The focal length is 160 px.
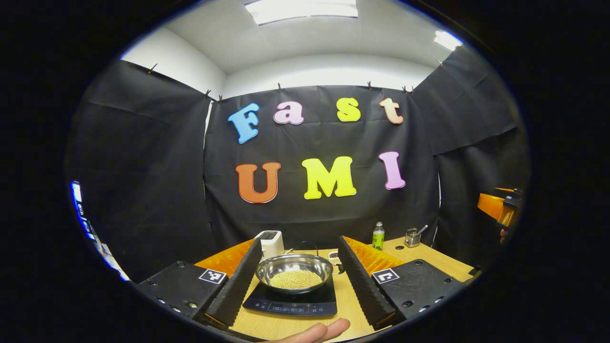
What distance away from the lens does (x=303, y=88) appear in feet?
3.852

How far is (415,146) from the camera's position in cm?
93.7

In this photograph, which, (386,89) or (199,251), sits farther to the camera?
(386,89)

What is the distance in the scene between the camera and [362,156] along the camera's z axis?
1.007 meters

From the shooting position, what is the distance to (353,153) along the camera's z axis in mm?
1024

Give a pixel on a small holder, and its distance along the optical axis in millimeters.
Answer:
(413,237), 629 millimeters

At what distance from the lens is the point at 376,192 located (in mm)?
934

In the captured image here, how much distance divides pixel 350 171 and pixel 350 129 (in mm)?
356

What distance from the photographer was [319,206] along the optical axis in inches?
37.73

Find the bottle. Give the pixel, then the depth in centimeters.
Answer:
(378, 237), 67.0 centimeters

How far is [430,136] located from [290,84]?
1382 mm

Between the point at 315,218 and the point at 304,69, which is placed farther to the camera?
the point at 304,69

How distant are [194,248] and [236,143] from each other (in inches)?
38.34

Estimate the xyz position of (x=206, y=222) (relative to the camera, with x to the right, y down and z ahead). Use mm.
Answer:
(-720, 408, 910)

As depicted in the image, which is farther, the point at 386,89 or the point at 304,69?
the point at 304,69

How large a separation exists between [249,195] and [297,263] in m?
0.645

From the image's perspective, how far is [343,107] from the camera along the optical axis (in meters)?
1.089

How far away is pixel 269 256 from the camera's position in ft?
2.058

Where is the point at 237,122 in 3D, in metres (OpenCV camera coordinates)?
(-0.567, -0.500, 1.149)
